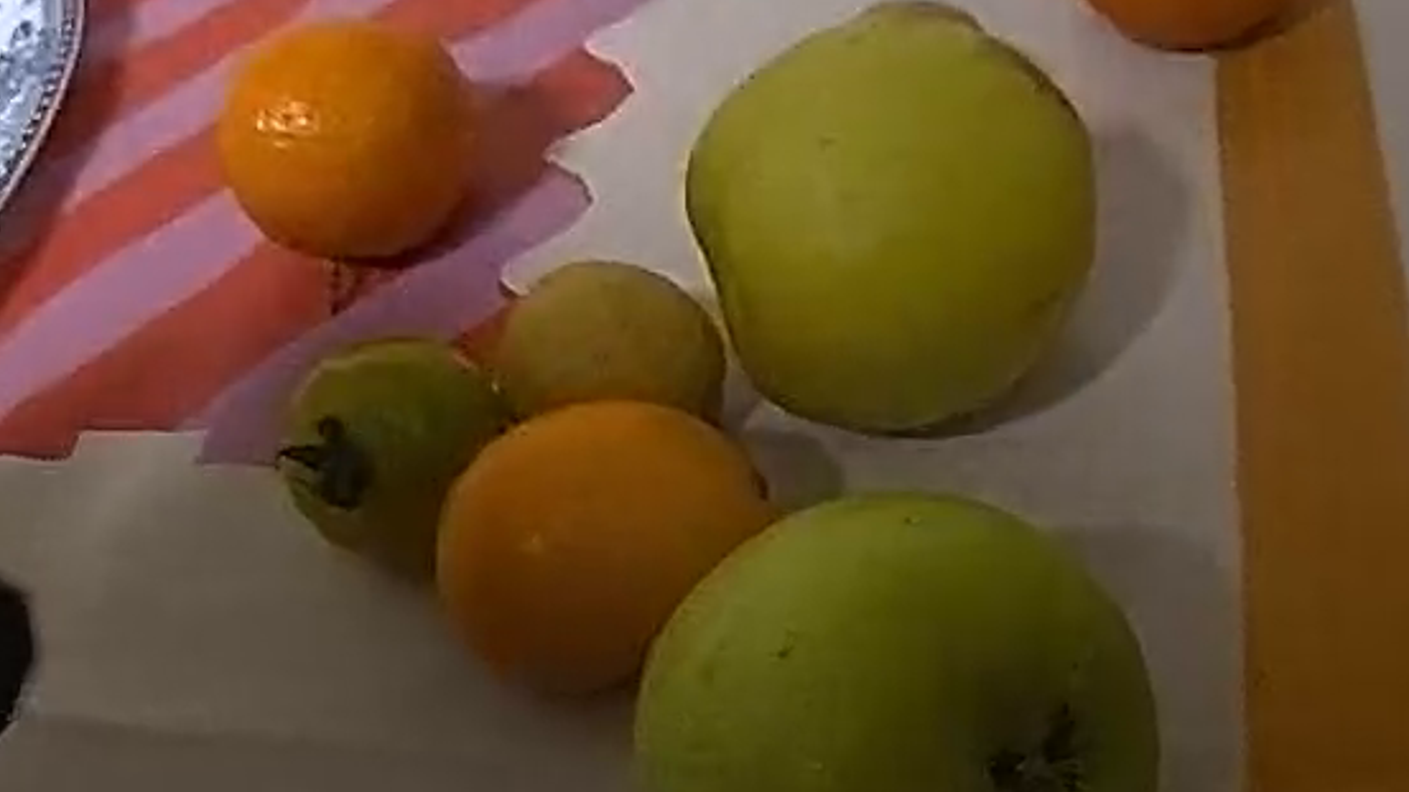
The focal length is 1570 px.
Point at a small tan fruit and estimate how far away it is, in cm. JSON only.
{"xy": [612, 342], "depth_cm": 18.9}
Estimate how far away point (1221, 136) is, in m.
0.229
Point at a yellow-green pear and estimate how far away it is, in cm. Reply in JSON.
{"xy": [890, 210], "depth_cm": 17.3}
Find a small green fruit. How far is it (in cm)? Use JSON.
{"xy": [386, 444], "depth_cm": 18.1}
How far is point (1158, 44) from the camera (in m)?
0.241
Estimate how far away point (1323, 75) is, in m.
0.236
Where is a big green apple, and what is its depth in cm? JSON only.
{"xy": [890, 734], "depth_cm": 12.7}
